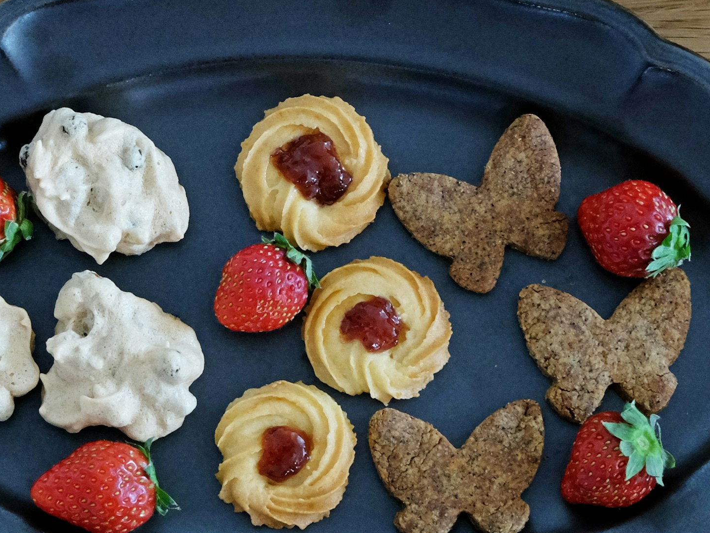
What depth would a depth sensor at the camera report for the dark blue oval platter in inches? 19.4
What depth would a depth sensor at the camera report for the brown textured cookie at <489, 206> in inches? 19.0
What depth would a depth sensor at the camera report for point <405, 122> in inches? 19.4
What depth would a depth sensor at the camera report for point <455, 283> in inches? 19.0
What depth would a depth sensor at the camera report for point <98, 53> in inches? 19.1
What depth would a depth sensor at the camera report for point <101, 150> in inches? 18.6
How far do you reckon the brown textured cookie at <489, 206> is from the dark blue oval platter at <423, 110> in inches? 1.4
